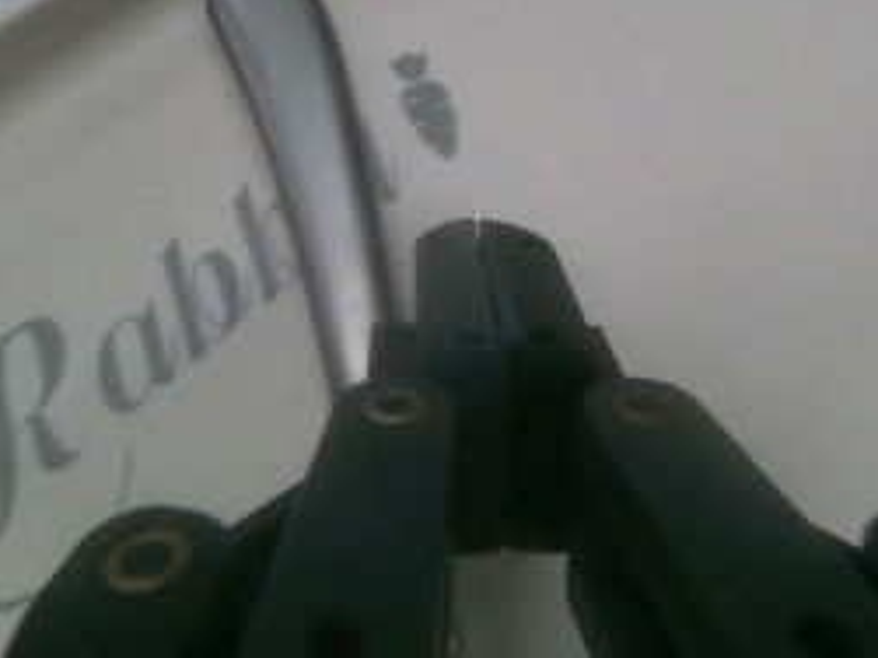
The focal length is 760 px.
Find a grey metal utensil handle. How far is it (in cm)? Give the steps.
Pixel: (306, 117)
Endpoints: (273, 178), (366, 148)
Apparent size = √((366 - 273)² + (178 - 148)²) = 98 px
Real size ≈ 1.5 cm
Depth = focal length × real size / apparent size = 760 × 1.5 / 98 = 11.6 cm
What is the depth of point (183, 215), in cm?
11.4
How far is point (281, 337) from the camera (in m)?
0.11
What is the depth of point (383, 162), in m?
0.12
